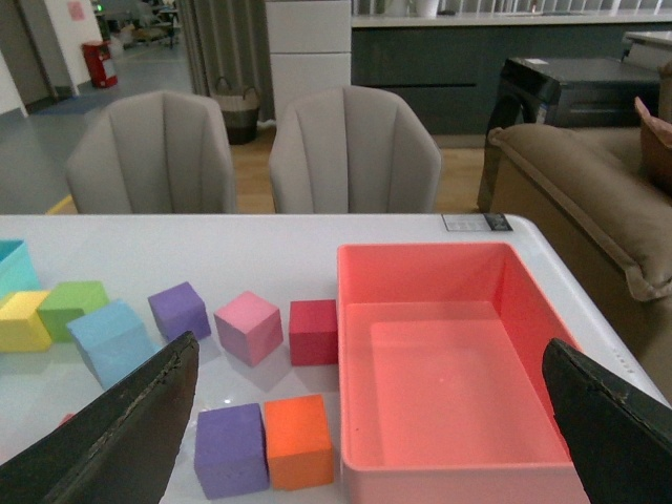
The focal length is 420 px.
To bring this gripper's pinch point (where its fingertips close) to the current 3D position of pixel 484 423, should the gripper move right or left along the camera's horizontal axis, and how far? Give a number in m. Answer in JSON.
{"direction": "right", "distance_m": 0.158}

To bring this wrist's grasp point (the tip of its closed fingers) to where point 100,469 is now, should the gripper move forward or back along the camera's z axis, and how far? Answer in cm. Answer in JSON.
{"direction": "back", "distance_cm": 3.6}

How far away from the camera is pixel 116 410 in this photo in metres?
0.072

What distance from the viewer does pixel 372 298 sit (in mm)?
638

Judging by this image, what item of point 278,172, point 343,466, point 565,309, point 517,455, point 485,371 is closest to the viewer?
point 343,466

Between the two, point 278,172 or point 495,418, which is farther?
point 278,172

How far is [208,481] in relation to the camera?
0.382m

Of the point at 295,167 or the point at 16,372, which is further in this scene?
the point at 295,167

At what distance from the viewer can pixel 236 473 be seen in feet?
1.255

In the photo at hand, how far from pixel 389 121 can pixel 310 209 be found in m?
0.301

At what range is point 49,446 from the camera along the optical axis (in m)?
0.064

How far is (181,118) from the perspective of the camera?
1.080 m

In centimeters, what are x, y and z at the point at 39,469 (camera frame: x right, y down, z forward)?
(-4.3, 3.1, 6.0)

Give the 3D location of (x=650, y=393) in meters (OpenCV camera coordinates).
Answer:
(0.387, 0.168, 0.510)

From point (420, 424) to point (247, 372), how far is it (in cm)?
22.5

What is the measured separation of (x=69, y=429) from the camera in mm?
68

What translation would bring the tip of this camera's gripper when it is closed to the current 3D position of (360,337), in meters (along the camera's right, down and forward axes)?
(0.026, 0.090, 0.481)

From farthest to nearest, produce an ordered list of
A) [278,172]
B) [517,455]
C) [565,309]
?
1. [278,172]
2. [565,309]
3. [517,455]

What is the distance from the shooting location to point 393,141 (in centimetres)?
106.9

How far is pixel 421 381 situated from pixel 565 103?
163.3 centimetres

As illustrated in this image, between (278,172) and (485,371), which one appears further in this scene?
(278,172)

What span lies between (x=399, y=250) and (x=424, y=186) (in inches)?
20.28

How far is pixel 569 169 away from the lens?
1.259 metres

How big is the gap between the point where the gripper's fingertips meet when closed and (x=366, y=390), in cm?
43.0

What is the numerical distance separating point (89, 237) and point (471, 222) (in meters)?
0.780

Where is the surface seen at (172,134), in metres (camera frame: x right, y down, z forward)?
(-0.434, -0.324, 1.105)

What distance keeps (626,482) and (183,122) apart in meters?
1.169
